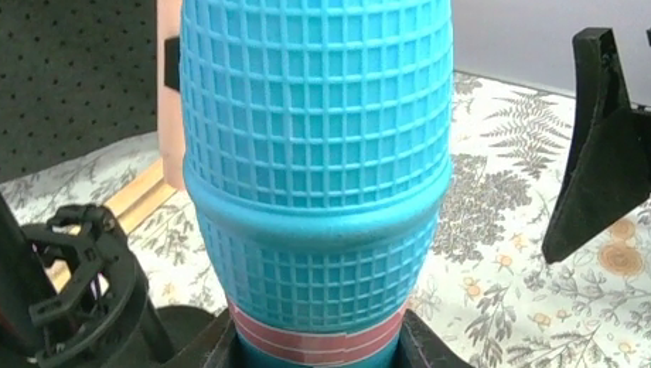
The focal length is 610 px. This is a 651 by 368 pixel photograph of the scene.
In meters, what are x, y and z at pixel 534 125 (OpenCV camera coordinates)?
(0.237, -0.066, 0.695)

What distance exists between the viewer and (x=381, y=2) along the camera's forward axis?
0.077 m

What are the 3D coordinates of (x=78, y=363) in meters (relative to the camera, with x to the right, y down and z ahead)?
(-0.125, 0.090, 0.301)

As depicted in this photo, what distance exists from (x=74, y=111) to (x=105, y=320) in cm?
37.7

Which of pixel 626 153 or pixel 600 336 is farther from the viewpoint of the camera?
pixel 600 336

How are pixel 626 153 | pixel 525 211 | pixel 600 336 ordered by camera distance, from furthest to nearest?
pixel 525 211
pixel 600 336
pixel 626 153

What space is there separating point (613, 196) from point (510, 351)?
0.202m

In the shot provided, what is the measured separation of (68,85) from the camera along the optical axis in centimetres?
59.8

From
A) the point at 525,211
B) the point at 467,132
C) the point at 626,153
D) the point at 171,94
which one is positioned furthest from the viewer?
the point at 467,132

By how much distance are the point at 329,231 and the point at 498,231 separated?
522mm

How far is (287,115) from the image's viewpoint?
0.264ft

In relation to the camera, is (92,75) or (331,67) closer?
(331,67)

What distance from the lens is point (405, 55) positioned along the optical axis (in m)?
0.080

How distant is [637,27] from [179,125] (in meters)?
0.617

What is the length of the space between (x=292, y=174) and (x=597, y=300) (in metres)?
0.504

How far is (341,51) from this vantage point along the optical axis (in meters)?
0.077

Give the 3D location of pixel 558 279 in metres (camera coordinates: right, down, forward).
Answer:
(0.208, 0.086, 0.535)

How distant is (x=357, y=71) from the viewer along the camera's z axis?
0.079 metres

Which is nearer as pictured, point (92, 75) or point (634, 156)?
point (634, 156)

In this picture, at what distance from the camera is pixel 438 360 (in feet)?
0.338

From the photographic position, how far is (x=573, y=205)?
0.320 meters

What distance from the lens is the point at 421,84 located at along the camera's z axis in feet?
0.274

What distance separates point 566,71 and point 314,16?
78.7 cm
